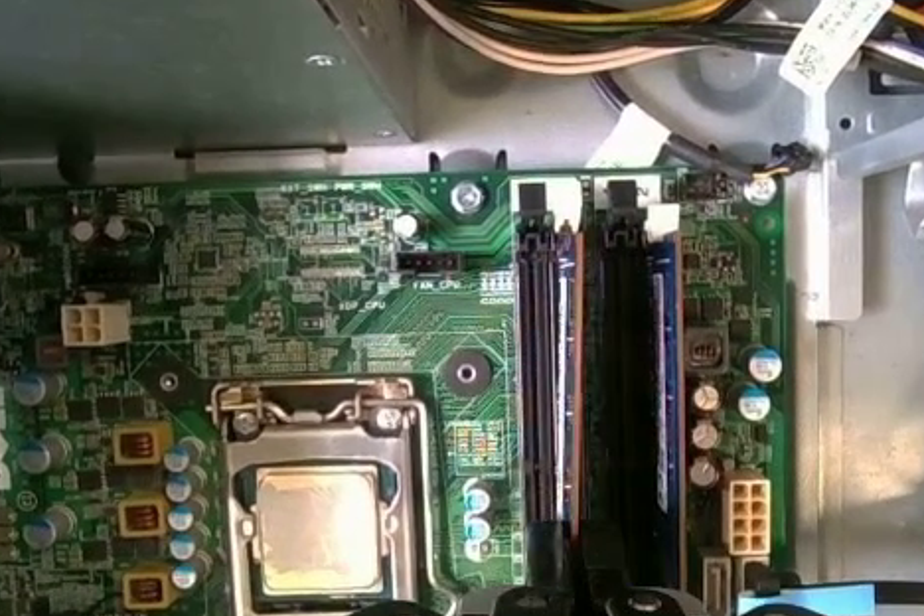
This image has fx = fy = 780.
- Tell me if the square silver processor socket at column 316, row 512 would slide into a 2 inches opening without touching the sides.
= Yes.
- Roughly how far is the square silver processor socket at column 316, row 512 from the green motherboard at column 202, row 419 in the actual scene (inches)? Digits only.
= 1.5
